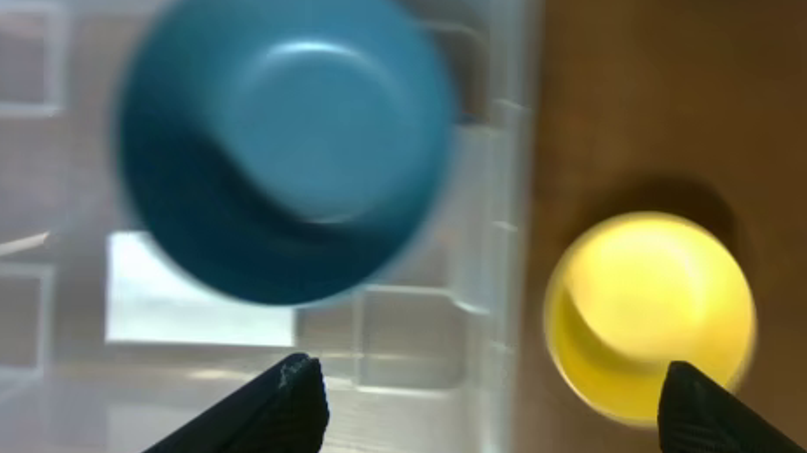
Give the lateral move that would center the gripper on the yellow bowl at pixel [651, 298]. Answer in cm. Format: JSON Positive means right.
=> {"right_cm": 10.6}
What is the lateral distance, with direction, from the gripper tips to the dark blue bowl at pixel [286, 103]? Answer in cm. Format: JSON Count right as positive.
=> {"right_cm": -12.1}
